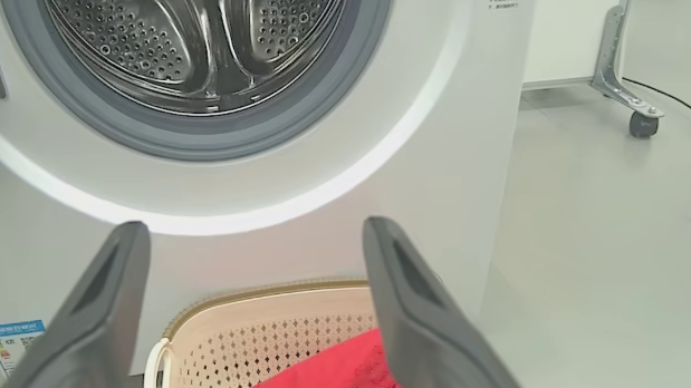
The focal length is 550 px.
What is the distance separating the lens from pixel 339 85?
1.633 ft

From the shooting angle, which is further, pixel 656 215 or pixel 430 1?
pixel 656 215

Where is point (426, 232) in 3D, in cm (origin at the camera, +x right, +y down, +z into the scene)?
(8.1, 3.9, 60.1)

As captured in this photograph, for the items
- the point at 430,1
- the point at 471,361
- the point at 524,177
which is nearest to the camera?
the point at 471,361

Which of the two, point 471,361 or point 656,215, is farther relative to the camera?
point 656,215

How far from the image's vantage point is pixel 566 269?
83.3cm

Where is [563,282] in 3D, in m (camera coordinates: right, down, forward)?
(0.283, 0.115, 0.808)

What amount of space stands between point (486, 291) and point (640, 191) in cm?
39.8

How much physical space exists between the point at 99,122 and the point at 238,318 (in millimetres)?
250

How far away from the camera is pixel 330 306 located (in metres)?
0.600

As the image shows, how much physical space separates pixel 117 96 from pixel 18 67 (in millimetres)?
88

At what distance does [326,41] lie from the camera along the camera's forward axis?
1.611 feet

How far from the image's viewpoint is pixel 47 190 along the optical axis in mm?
466

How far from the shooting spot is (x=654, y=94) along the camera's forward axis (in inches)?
53.12

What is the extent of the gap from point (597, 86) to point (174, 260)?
1.061 m

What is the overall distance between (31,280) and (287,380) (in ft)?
0.877

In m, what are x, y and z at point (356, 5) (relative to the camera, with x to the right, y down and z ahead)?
(0.010, -0.161, 0.467)

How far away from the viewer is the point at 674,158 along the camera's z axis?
1101mm

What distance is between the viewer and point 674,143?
1.154 metres

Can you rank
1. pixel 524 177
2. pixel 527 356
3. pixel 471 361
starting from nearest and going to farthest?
1. pixel 471 361
2. pixel 527 356
3. pixel 524 177

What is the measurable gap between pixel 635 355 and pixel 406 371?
2.343 feet

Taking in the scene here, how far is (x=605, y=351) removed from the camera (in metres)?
0.711

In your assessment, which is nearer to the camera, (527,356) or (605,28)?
(527,356)
